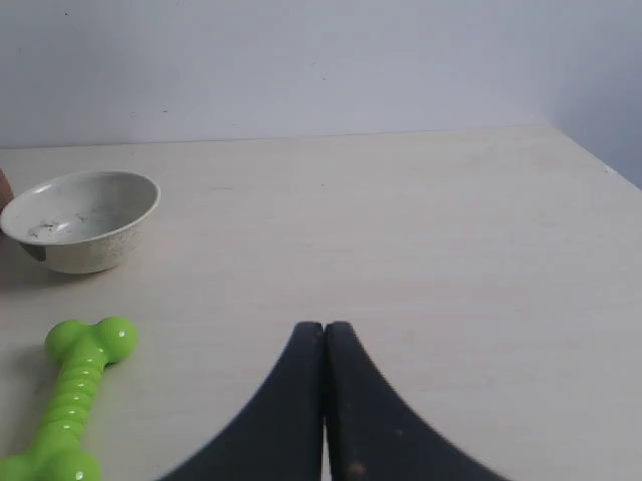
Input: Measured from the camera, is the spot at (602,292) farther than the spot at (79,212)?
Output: No.
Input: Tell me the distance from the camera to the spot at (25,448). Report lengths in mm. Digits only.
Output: 292
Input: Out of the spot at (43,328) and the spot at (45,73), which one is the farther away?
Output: spot at (45,73)
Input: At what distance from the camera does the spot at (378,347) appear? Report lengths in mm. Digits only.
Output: 359
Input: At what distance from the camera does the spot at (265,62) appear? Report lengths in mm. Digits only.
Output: 641
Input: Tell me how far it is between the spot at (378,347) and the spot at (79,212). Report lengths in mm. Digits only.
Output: 320
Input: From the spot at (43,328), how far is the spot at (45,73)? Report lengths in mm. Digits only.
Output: 389
